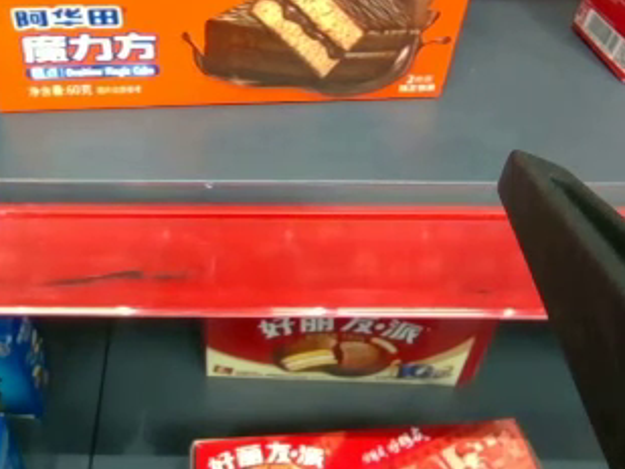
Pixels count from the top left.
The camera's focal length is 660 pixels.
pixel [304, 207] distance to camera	23 centimeters.
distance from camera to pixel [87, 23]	22 centimeters.
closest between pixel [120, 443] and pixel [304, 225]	Pixel [304, 225].
